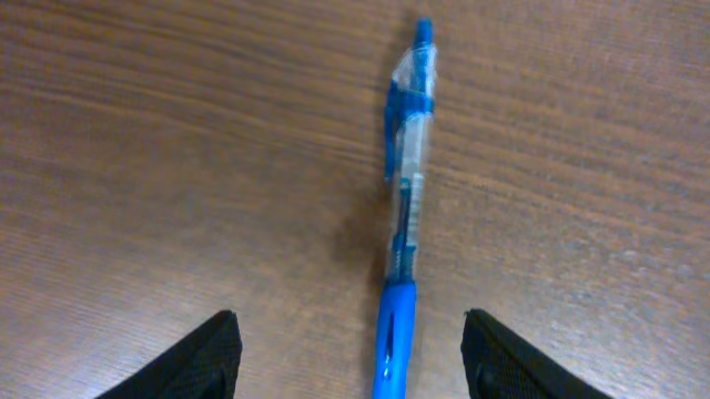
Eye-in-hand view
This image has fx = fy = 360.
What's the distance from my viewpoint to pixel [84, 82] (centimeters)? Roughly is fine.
14 centimeters.
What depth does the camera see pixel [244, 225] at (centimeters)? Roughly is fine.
13 centimeters from the camera.
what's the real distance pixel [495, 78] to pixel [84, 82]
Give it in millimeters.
Around 153 millimeters.
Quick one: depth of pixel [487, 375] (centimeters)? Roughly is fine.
About 8 centimeters from the camera.
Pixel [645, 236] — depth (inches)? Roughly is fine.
The depth is 5 inches.
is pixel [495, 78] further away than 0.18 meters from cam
no
